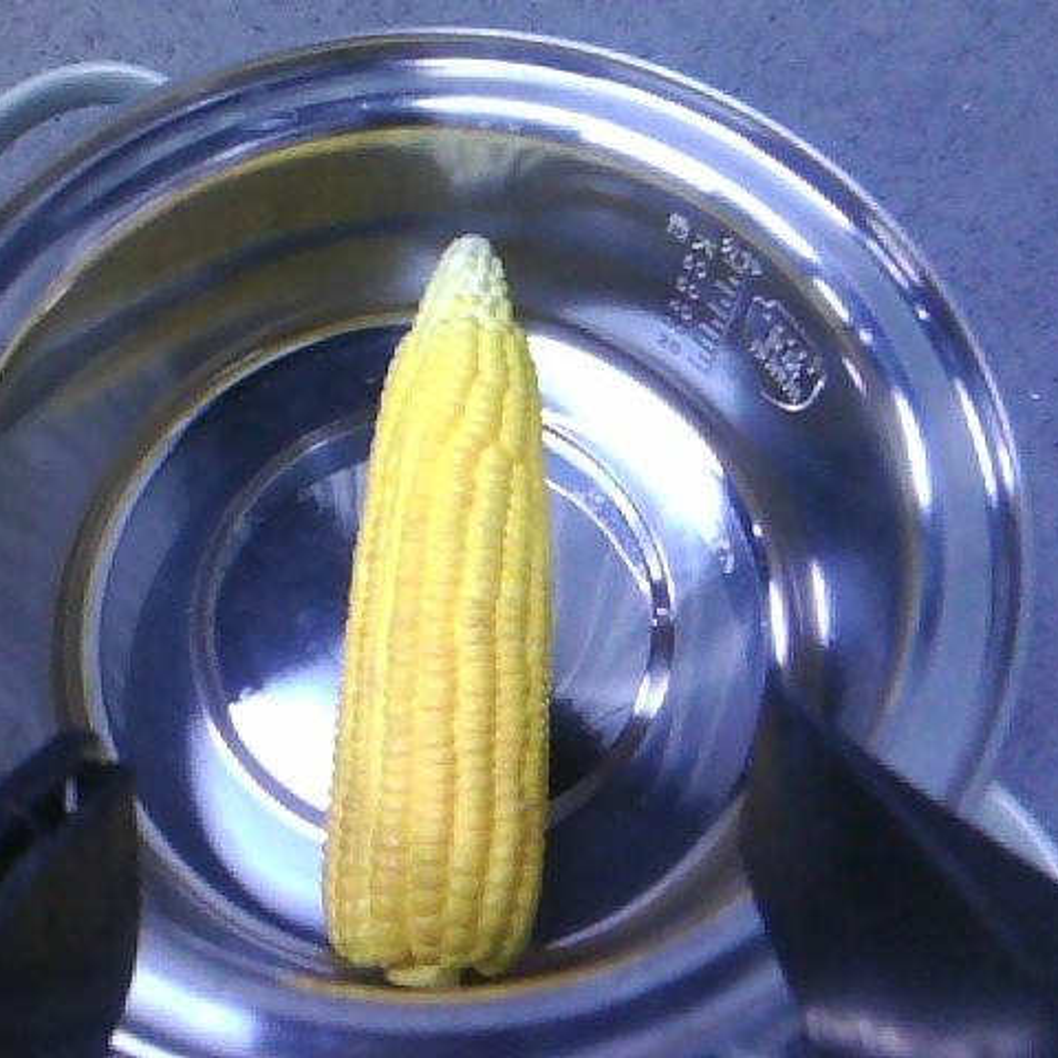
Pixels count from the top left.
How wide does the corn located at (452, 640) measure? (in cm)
I'd put it at 4.5 centimeters.
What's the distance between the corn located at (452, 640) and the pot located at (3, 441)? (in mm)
About 111 millimeters, straight-line.
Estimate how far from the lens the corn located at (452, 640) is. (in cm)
The depth is 22.4 centimeters.
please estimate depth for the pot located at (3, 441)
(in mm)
That's 246 millimeters.
